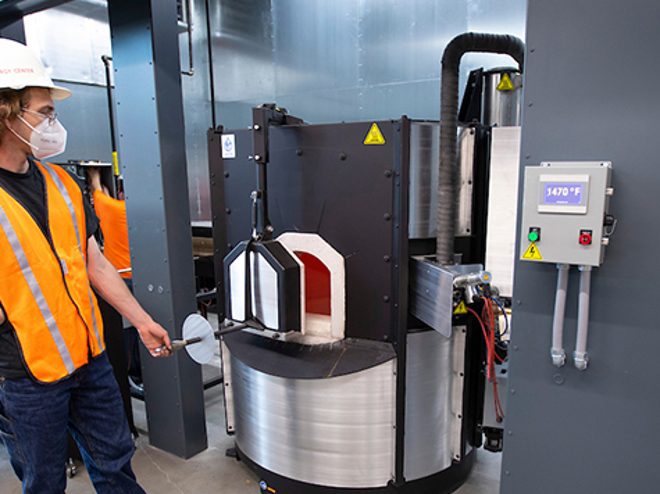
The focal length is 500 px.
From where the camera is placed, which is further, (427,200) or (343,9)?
(343,9)

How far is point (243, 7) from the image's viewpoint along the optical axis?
416cm

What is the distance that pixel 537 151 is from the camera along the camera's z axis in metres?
1.36

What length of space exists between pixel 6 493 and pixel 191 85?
3.35m

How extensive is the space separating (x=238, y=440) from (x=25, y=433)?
40.9 inches

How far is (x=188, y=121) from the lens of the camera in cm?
452

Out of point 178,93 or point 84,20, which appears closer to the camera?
point 178,93

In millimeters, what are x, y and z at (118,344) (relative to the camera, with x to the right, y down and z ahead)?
(-1042, 491, 2470)

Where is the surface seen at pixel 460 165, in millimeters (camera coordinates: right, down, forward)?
(489, -297, 1898)

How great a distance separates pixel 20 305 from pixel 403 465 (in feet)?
4.67

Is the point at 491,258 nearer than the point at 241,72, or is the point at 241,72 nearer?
the point at 491,258

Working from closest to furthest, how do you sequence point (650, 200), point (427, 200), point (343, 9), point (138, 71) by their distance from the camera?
point (650, 200) → point (427, 200) → point (138, 71) → point (343, 9)

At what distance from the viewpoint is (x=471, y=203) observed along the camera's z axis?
78.6 inches

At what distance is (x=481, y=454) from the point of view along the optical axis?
2418 mm

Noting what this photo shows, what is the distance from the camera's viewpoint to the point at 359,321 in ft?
6.20

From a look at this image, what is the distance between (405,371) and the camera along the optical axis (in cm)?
184

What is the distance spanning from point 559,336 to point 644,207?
1.26 ft

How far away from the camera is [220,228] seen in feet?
7.15

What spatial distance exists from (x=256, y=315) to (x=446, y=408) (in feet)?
2.80

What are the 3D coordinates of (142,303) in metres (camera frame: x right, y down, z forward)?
(-0.91, 0.28, 2.45)

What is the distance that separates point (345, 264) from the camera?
1878mm

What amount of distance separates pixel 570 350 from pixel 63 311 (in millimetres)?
1416

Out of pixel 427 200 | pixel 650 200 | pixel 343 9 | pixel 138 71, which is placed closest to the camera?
pixel 650 200
